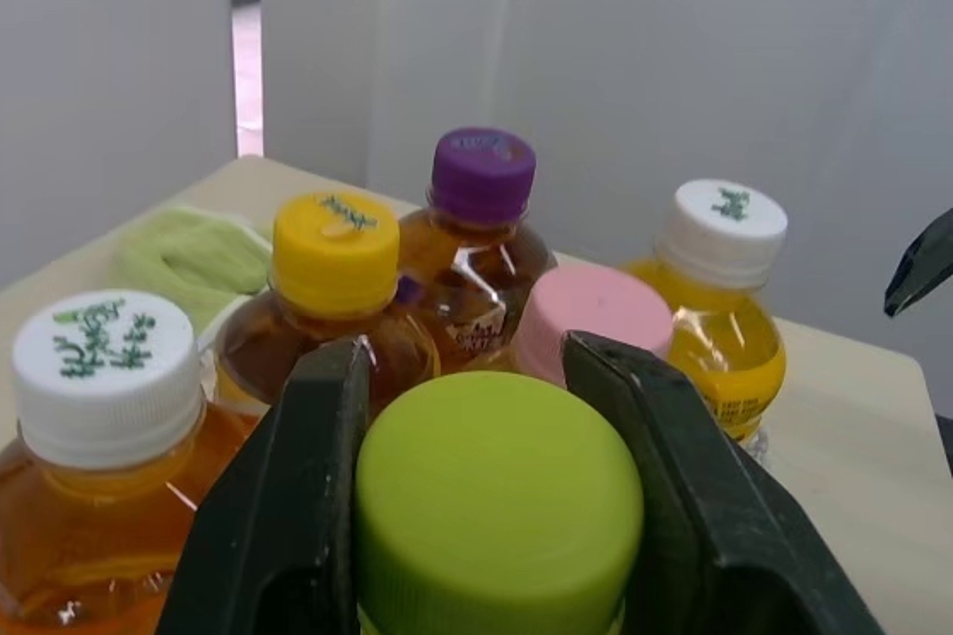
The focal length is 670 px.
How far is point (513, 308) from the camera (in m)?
0.20
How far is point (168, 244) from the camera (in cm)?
59.5
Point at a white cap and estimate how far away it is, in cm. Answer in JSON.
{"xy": [108, 369], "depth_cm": 11.1}
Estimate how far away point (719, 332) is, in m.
0.19
